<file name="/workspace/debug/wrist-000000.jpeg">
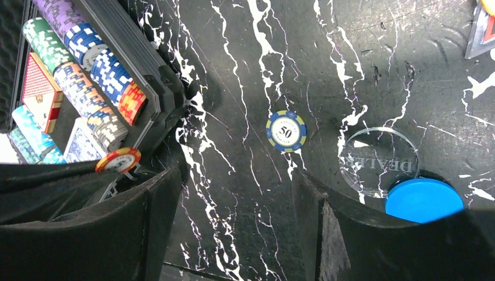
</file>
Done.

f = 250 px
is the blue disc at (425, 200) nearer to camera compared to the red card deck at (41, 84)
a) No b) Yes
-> b
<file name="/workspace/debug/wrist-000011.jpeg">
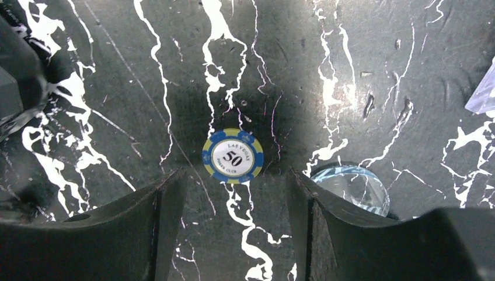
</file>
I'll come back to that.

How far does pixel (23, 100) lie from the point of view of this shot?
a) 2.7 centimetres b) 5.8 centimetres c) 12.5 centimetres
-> c
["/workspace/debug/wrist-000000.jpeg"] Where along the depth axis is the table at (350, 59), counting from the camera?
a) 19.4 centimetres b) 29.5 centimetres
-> a
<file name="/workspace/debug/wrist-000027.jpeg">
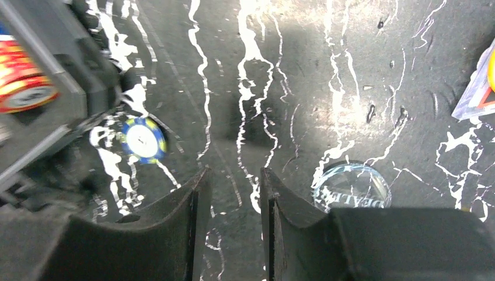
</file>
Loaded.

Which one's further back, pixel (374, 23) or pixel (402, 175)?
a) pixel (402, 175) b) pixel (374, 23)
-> a
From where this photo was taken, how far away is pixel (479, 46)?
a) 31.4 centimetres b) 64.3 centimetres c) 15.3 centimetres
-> c
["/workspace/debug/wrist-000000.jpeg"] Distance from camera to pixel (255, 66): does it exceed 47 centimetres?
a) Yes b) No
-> b
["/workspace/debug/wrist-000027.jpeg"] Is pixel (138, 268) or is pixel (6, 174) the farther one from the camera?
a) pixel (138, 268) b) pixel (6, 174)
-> b
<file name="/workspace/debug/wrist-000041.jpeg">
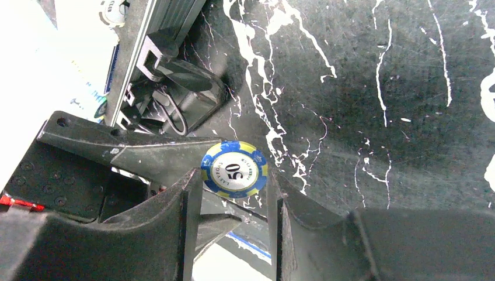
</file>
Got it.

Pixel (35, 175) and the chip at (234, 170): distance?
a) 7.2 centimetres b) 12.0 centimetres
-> b
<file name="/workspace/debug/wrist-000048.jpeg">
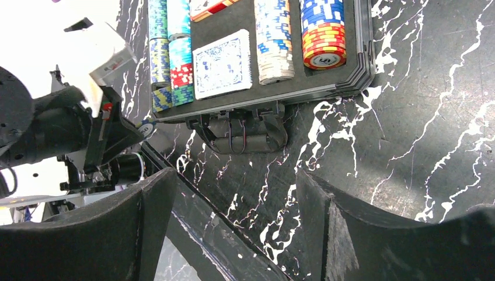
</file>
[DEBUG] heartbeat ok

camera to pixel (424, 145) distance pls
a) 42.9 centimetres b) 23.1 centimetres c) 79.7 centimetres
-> b
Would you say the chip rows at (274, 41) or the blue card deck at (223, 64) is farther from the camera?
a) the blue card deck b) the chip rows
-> a
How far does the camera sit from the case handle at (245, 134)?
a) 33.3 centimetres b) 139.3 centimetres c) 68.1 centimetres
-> a
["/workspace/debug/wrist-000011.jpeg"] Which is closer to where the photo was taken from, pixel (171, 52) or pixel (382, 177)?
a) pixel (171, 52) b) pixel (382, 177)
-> a
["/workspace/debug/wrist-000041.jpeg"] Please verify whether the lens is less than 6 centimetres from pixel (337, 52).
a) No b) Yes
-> a
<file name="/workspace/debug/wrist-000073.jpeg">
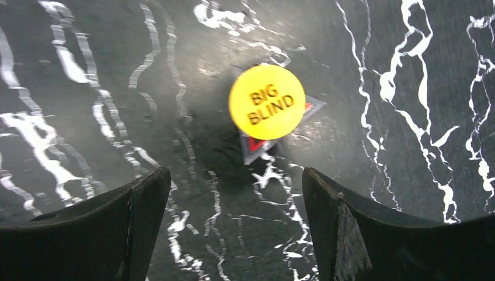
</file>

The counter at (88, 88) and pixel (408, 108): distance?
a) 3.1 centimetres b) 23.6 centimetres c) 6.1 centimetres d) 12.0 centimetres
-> b
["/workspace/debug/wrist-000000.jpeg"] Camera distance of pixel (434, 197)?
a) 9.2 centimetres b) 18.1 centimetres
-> b
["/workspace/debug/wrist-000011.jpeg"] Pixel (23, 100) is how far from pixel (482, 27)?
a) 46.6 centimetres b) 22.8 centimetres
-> b
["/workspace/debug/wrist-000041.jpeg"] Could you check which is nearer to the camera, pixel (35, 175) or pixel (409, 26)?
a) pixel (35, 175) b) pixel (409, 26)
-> b
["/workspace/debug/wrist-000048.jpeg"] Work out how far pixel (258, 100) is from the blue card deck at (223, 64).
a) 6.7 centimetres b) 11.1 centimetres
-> a
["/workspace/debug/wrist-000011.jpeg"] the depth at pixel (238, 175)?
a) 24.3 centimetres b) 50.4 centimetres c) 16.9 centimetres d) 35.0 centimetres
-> c
